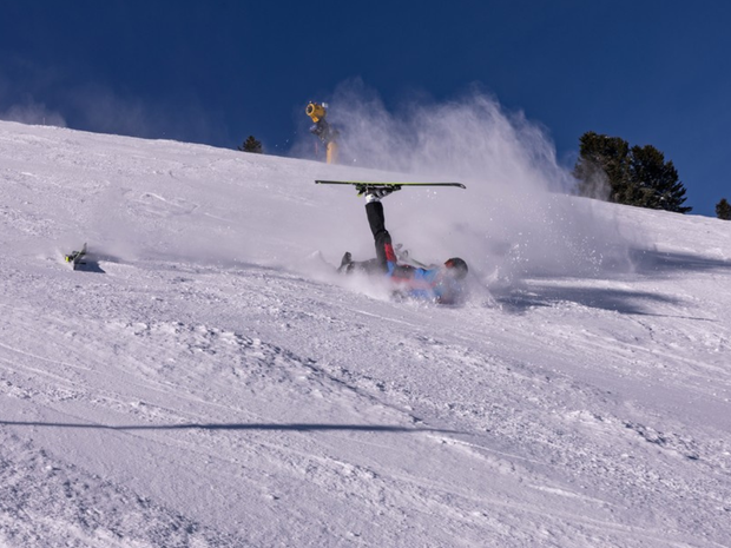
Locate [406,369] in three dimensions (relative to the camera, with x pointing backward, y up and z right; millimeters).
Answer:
(-5865, -707, 302)

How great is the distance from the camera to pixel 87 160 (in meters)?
18.2

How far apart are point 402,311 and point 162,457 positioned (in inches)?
197

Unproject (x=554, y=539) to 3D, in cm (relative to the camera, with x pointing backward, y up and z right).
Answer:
(-326, -110, 78)

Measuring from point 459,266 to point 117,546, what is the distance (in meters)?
6.83

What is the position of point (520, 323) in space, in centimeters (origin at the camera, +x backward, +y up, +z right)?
(-839, -53, 165)

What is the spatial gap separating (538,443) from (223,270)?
570 centimetres

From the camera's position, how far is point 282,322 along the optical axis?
6764mm

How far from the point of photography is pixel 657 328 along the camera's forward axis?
8.95m

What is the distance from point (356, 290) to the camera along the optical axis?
9307mm

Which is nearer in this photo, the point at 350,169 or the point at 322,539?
the point at 322,539

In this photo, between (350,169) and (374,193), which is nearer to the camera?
(374,193)

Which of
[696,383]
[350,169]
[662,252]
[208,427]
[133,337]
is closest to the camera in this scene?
[208,427]

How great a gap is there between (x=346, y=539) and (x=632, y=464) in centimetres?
205

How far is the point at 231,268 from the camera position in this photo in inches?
385

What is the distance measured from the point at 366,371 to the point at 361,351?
616 millimetres

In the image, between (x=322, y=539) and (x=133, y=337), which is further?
(x=133, y=337)

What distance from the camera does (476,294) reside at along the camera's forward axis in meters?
9.25

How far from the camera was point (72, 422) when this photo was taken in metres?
3.82

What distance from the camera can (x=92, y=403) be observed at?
4.15 meters

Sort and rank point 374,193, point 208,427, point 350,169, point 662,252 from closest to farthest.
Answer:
1. point 208,427
2. point 374,193
3. point 662,252
4. point 350,169

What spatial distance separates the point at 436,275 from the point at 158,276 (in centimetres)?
308

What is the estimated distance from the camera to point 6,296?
6.26m
